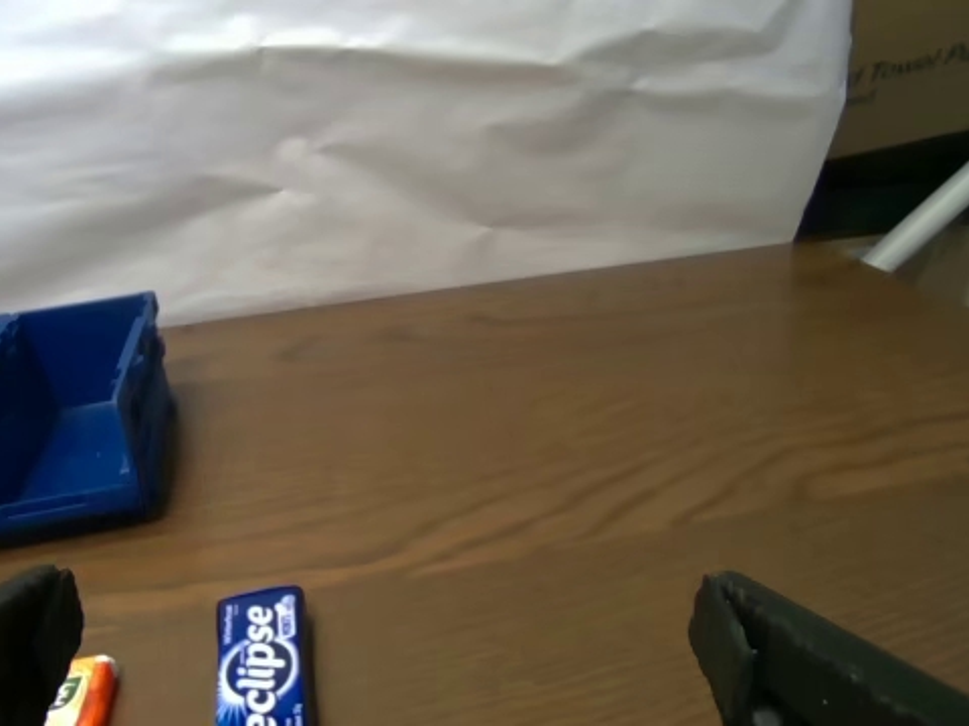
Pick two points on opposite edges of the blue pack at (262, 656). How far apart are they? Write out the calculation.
True size ≈ 3.4 cm
Edges: (219, 656), (303, 656)
Size in the image = 303 − 219 = 84 px
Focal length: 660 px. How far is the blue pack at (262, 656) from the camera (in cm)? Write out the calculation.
Depth = focal length × true size ÷ size in the image = 660 × 3.4 ÷ 84 = 26.7 cm
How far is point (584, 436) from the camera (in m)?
0.42
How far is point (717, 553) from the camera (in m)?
0.32
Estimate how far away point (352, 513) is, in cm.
37.1
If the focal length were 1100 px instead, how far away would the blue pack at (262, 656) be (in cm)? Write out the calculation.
Depth = focal length × true size ÷ size in the image = 1100 × 3.4 ÷ 84 = 44.5 cm
